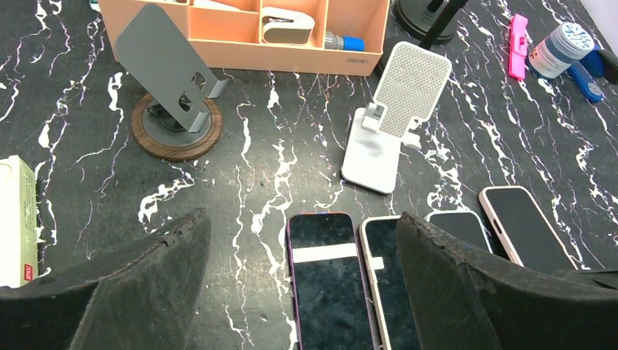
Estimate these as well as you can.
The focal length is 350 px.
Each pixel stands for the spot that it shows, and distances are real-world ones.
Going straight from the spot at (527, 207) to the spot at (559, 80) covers 12.2 inches.
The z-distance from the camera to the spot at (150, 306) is 3.6 inches.
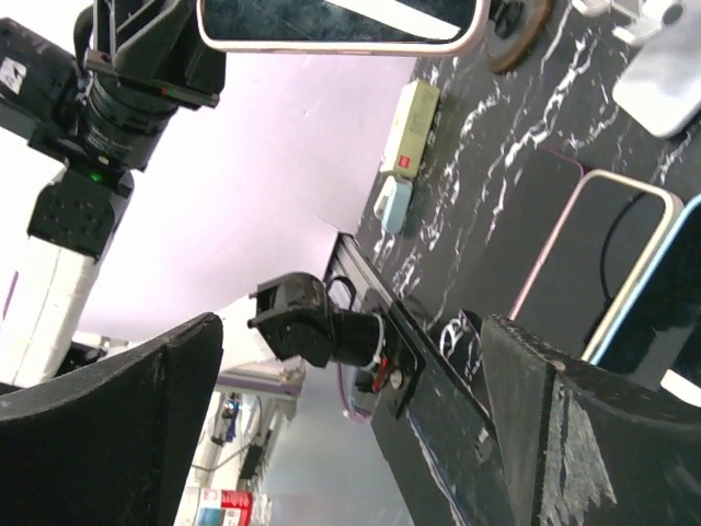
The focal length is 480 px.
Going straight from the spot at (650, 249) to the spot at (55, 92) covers 15.4 inches.
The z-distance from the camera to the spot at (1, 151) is 26.4 inches.
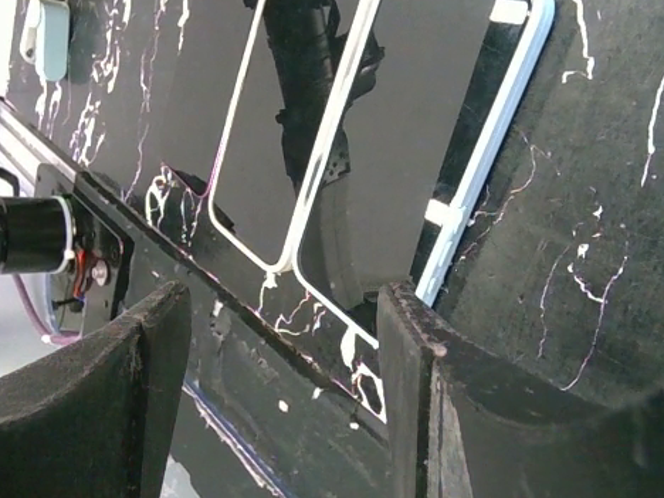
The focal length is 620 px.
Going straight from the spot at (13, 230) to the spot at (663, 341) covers 17.3 inches.
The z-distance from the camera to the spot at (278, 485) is 12.7 inches.
